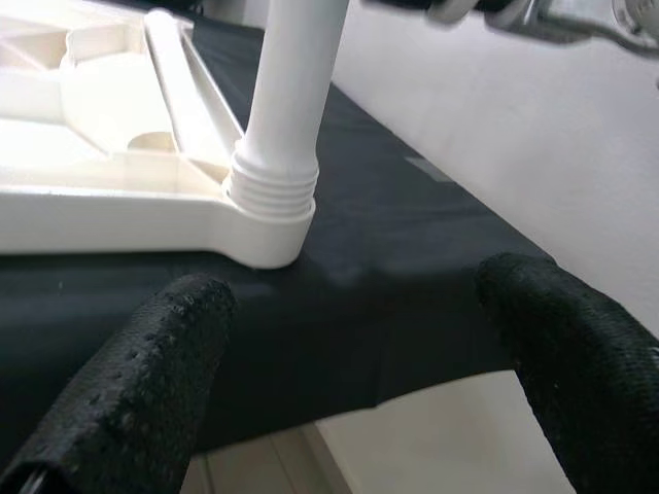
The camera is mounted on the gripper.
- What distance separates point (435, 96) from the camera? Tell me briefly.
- Estimated at 56.7 centimetres.
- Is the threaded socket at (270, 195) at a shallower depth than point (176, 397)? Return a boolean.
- False
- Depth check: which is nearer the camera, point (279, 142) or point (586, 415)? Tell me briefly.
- Point (586, 415), by the look of it.
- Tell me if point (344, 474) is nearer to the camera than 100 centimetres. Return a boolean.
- True
